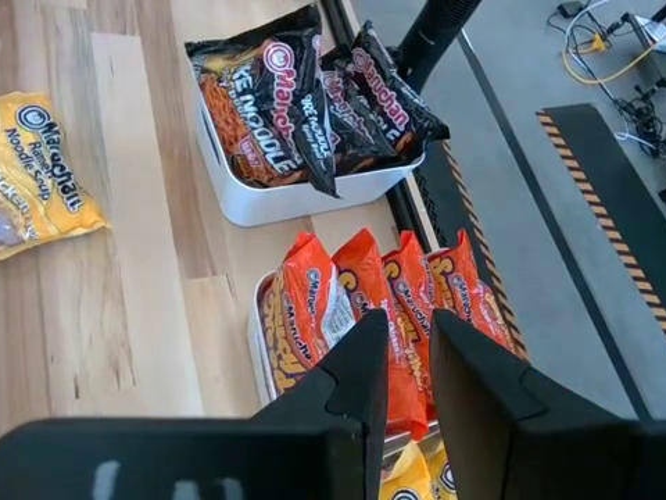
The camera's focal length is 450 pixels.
If the Fire Noodle packet seen at (255, 68) were packed so it is in the same image column as the yellow packet seen at (6, 202), would that mean pushing it left?
yes
If the yellow packet seen at (6, 202) were slid left in the camera's view with the gripper held still, would the two get closer?
no
